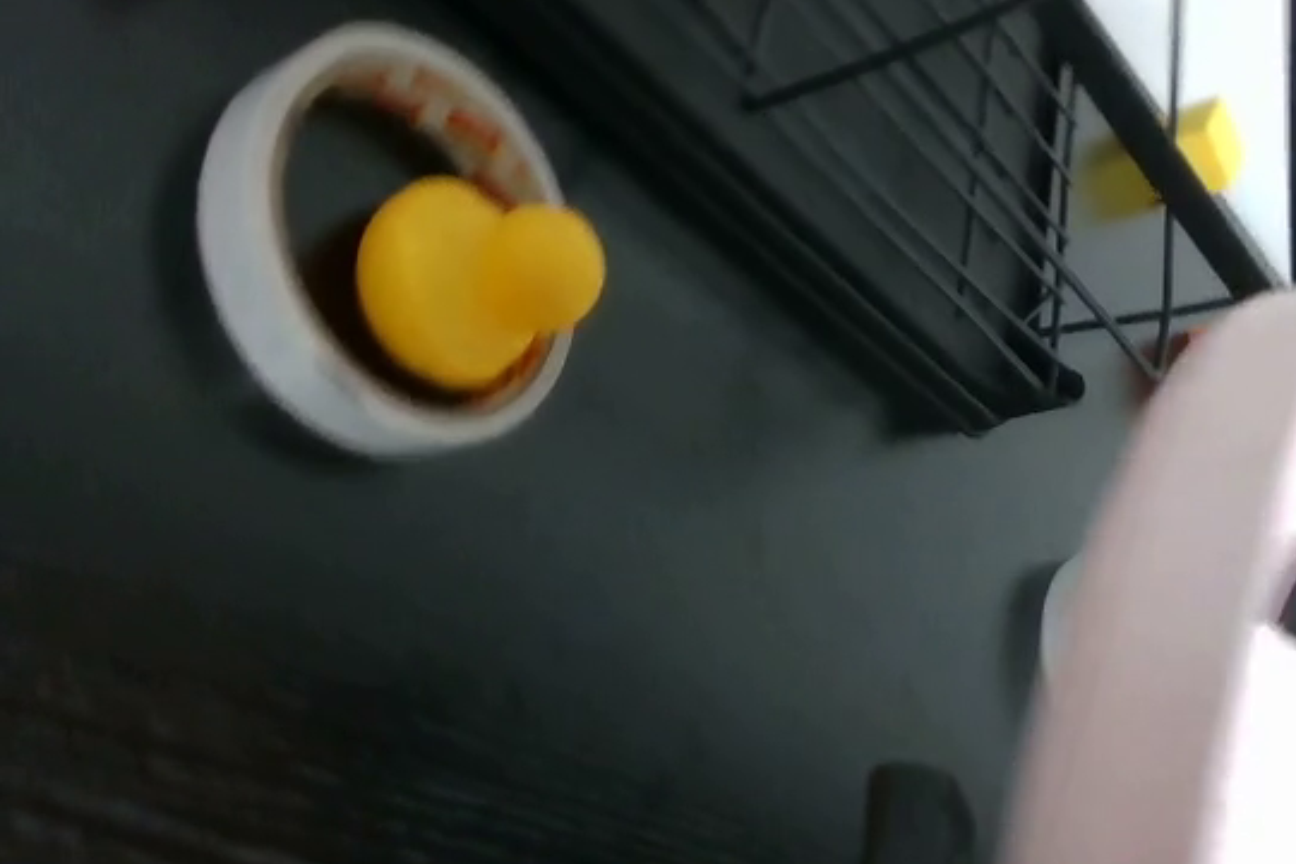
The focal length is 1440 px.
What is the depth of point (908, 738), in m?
0.492
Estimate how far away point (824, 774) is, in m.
0.450
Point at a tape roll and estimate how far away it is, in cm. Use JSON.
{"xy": [399, 70], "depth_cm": 34.0}
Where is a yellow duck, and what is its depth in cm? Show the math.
Pixel: (464, 279)
Opposite edges: (359, 258), (581, 317)
Span in pixels = sqrt((581 - 359)**2 + (317 - 258)**2) = 230 px
Real span ~ 5.1 cm
Distance = focal length * real span / span in pixels = 1440 * 5.1 / 230 = 31.9 cm
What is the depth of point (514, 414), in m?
0.347
